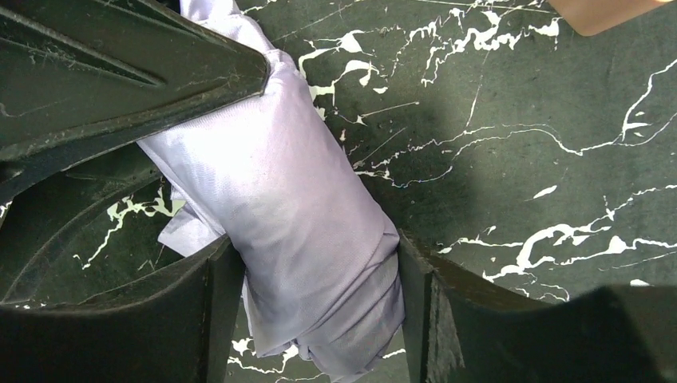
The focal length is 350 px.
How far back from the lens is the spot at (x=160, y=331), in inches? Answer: 2.5
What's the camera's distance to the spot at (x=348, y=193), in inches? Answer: 4.8
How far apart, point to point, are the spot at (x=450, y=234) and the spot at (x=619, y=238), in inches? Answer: 2.8
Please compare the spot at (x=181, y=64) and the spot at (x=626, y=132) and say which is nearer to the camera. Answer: spot at (x=181, y=64)
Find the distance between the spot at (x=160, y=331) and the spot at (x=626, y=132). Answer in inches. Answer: 7.0
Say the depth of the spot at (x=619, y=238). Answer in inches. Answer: 5.9
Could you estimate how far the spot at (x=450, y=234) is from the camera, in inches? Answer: 6.4
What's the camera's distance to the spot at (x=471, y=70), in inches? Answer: 5.8
